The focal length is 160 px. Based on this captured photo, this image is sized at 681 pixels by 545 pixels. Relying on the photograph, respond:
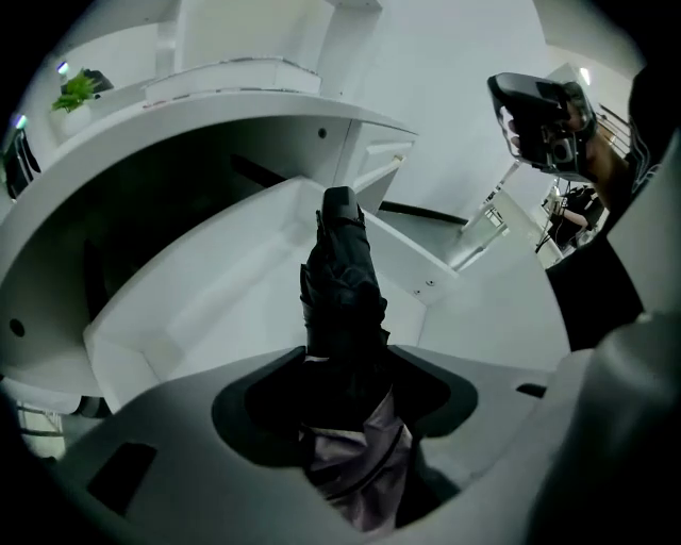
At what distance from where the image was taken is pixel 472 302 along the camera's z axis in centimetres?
16.5

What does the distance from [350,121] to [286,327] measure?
0.28 metres

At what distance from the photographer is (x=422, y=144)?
0.93 m

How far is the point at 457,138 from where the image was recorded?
87.5 centimetres

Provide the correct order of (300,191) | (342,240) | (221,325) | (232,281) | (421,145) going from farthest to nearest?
(421,145) → (300,191) → (232,281) → (221,325) → (342,240)

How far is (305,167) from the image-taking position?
0.24 meters

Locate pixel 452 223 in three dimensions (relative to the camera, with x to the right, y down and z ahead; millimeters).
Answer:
(1439, -623, 1815)

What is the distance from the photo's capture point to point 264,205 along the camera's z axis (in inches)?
7.90

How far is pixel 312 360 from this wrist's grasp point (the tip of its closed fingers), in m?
0.03

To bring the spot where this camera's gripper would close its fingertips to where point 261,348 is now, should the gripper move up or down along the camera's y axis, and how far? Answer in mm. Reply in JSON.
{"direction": "down", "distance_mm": 41}

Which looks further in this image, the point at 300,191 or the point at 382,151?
the point at 382,151

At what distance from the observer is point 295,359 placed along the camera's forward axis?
91 mm

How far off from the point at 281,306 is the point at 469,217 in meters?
2.45

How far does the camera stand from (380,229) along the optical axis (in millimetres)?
225

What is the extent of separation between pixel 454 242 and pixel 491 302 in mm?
1881

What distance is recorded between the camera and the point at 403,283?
0.858 feet

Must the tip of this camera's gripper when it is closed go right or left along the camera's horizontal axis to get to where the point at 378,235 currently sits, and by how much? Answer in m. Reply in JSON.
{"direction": "right", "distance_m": 0.045}

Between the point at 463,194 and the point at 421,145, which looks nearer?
the point at 421,145

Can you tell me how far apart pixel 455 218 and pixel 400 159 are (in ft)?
6.07

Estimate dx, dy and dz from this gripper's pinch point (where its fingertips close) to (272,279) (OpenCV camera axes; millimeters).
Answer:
(-109, -41, 111)

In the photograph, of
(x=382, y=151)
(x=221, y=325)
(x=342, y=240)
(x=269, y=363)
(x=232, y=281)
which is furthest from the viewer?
(x=382, y=151)

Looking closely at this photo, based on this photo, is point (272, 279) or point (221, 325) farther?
point (272, 279)

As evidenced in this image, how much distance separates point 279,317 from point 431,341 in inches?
8.29

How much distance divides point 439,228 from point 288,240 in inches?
75.00

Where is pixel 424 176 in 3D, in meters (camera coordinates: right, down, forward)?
(0.712, -0.828, 1.199)

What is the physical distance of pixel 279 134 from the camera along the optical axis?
0.23 m

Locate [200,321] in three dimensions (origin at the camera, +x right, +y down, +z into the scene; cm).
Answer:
(-18.2, 6.6, 16.1)
